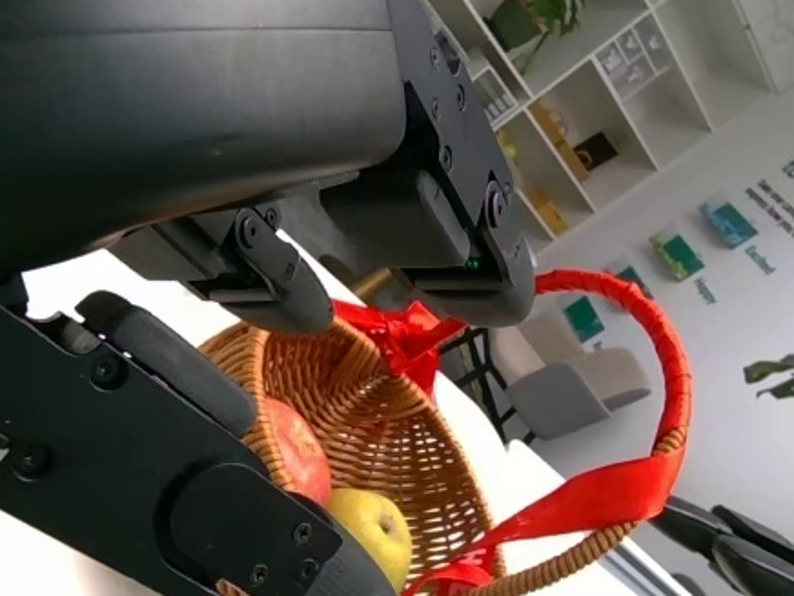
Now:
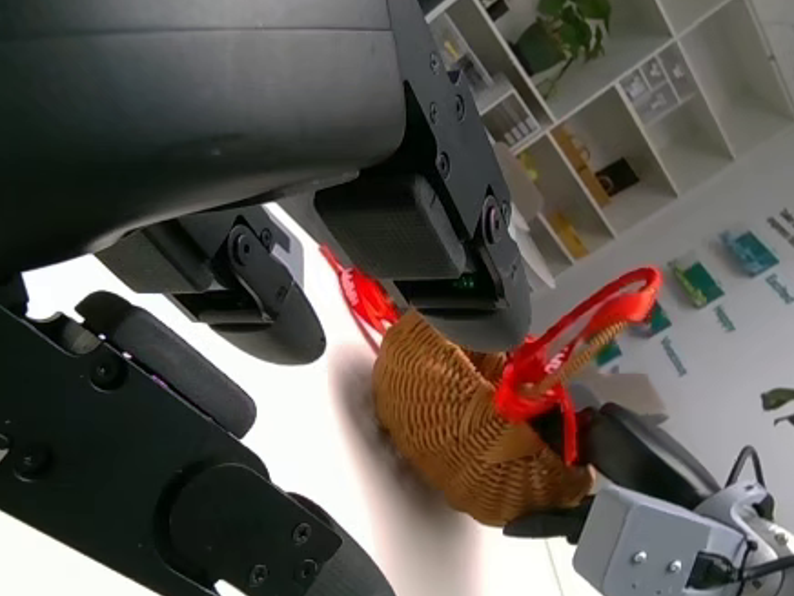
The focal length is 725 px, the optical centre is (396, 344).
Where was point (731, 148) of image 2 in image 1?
[708, 119]
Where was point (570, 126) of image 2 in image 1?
[547, 101]
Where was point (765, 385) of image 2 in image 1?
[747, 358]
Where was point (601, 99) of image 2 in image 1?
[578, 73]
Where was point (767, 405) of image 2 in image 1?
[750, 378]
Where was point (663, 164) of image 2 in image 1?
[641, 137]
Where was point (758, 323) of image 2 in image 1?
[739, 295]
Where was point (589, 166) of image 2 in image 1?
[567, 141]
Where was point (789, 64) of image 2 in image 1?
[764, 33]
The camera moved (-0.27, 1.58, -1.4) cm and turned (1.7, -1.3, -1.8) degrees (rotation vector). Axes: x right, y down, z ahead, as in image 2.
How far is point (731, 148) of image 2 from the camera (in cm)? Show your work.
In image 1: (708, 119)
Lens distortion: small
Corrected for the turn = (708, 119) rotated by (-1.7, 1.3, 1.8) degrees = (732, 150)
Parallax in y = 150 - 148 = 2 px, too small to triangulate
Depth ≈ 364.1 cm
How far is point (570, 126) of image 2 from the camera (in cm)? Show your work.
In image 1: (547, 101)
Lens distortion: small
Corrected for the turn = (547, 101) rotated by (-1.7, 1.3, 1.8) degrees = (570, 129)
Parallax in y = 129 - 126 = 3 px, too small to triangulate
Depth ≈ 376.1 cm
